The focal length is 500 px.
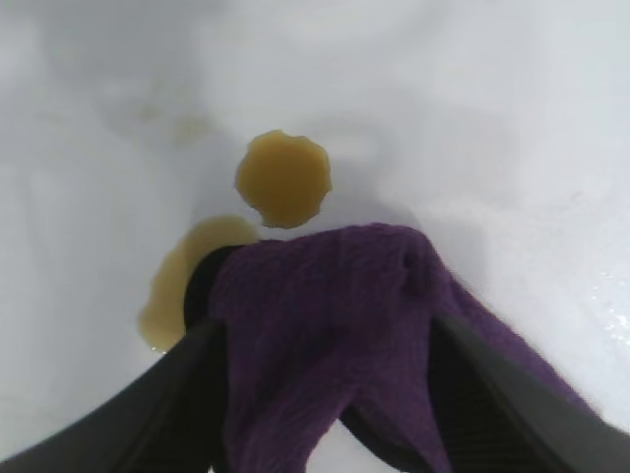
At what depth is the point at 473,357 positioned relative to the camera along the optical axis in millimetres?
96

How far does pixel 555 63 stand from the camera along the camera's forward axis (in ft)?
0.505

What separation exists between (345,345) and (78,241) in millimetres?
100

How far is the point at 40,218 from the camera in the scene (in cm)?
18.0

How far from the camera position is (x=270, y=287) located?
6.36 inches

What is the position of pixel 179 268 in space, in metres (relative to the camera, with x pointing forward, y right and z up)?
(0.175, -0.048, -0.015)

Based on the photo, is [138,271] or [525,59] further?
[138,271]

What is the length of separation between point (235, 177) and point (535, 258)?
0.100 m

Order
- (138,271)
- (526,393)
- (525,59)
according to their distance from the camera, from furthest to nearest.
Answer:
(138,271), (525,59), (526,393)

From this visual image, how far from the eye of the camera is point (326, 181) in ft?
0.542

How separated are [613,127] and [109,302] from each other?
0.175 meters

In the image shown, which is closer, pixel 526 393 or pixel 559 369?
pixel 526 393

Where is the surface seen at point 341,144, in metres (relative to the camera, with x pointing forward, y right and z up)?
(0.163, 0.007, 0.026)

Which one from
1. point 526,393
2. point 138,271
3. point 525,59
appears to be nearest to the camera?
point 526,393

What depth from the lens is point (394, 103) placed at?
160 mm

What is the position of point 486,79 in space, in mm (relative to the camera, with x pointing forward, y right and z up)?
(156, 52, 45)

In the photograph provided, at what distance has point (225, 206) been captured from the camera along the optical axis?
0.170 m

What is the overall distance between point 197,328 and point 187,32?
10.3cm

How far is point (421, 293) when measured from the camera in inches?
6.25

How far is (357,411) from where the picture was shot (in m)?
0.165

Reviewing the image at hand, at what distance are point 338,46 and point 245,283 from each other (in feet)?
0.266

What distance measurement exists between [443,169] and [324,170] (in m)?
0.038

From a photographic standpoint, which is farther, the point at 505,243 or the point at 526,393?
the point at 505,243
